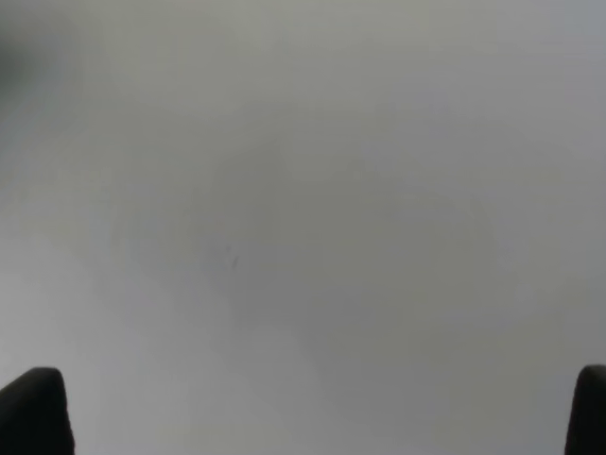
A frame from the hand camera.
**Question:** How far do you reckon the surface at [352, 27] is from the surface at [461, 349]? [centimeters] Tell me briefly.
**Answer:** Around 12.2 centimeters.

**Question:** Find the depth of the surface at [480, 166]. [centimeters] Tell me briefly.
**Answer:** Maybe 23.2 centimeters.

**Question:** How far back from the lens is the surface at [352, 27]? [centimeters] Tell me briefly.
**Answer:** 23.2 centimeters.

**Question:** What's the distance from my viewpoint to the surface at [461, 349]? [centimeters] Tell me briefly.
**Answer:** The depth is 23.3 centimeters.

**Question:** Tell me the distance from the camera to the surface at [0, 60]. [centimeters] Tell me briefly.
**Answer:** The depth is 23.2 centimeters.

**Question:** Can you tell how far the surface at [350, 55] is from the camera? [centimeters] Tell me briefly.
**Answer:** Close to 23.2 centimeters.

